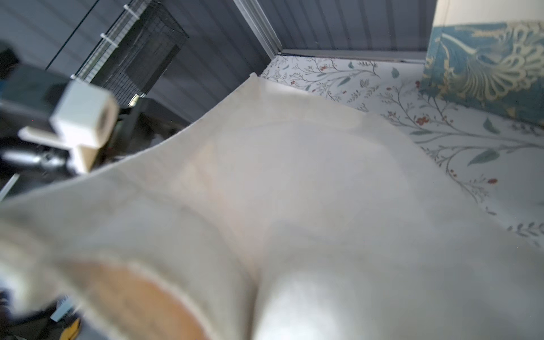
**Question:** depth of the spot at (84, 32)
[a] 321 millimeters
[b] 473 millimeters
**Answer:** [b] 473 millimeters

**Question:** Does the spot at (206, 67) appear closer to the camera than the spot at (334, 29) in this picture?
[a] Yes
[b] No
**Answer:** [b] No

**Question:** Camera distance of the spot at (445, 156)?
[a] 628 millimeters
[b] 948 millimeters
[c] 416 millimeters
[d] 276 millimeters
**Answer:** [d] 276 millimeters

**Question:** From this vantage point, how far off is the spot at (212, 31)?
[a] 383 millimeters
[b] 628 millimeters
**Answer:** [b] 628 millimeters

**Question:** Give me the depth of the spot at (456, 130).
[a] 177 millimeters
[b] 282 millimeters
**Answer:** [b] 282 millimeters

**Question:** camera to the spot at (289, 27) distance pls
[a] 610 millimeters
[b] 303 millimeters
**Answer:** [a] 610 millimeters

